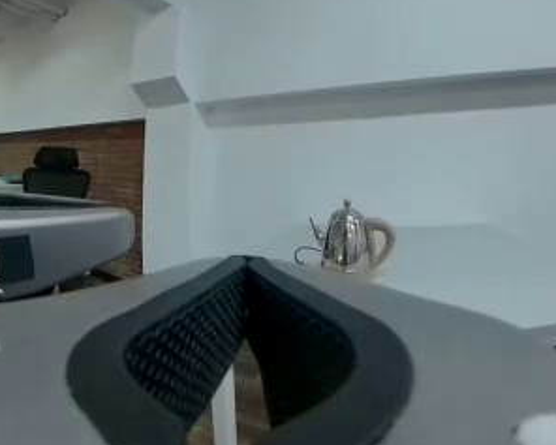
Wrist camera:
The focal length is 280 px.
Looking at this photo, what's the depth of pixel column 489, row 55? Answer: ~100 cm
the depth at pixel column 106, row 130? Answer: ~212 cm
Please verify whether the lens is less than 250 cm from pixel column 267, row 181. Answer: yes
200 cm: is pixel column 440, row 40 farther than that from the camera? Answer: no
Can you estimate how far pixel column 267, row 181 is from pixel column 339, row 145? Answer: ~47 cm
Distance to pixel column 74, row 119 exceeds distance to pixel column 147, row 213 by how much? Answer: ~30 cm
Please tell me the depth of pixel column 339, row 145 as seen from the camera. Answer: ~149 cm
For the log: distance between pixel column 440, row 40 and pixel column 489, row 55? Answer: ~25 cm
